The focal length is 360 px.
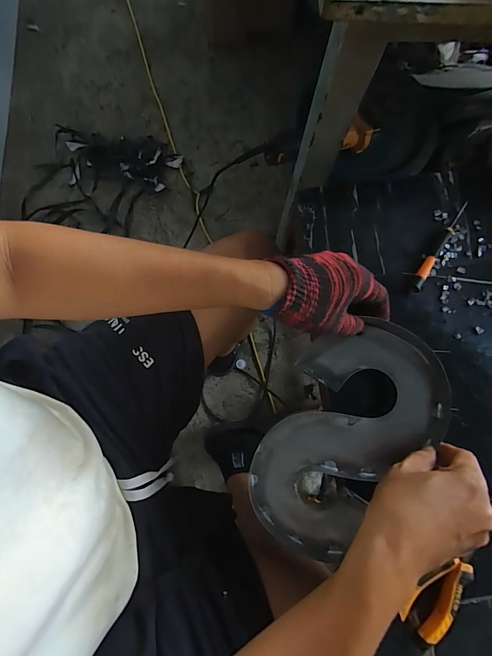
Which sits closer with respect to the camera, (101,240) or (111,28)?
(101,240)

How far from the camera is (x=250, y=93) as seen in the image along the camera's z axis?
3.493 ft

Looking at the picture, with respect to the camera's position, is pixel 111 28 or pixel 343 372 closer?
pixel 343 372

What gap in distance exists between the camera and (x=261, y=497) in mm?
406

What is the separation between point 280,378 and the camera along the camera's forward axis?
0.992 m

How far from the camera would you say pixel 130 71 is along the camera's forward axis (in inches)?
45.77

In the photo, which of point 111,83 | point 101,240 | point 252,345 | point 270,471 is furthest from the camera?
point 111,83

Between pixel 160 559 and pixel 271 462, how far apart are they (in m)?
0.179

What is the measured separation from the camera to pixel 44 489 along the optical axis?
314 millimetres

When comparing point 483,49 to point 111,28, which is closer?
point 483,49

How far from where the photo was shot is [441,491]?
28.6 cm

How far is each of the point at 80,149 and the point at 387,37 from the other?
0.979m

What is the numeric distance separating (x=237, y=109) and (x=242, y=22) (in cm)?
25.7

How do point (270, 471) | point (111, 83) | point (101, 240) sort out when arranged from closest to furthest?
point (101, 240) → point (270, 471) → point (111, 83)

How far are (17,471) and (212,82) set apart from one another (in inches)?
45.01

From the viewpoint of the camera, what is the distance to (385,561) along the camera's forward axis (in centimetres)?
26.6

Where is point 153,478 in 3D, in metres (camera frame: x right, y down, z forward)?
(-0.116, 0.189, 0.447)

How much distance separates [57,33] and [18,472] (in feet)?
4.721

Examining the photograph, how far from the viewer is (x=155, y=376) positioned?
544 millimetres

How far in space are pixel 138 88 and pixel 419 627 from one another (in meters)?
1.417

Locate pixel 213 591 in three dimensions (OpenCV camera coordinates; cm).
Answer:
(-4.1, 32.6, 44.0)

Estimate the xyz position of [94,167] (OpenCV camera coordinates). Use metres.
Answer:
(-0.457, -0.482, 1.072)

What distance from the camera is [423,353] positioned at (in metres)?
0.407
